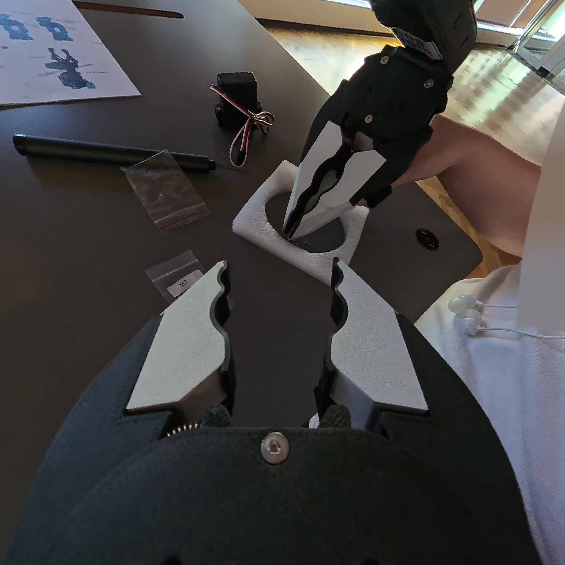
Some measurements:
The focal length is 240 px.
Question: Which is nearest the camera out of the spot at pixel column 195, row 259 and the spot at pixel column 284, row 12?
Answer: It looks like the spot at pixel column 195, row 259 is nearer.

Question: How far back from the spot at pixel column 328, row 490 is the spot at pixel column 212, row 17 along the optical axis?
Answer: By about 0.377 m.

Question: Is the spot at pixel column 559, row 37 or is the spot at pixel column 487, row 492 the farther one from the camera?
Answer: The spot at pixel column 559, row 37 is more distant.

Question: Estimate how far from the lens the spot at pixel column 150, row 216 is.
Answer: About 0.213 m from the camera.

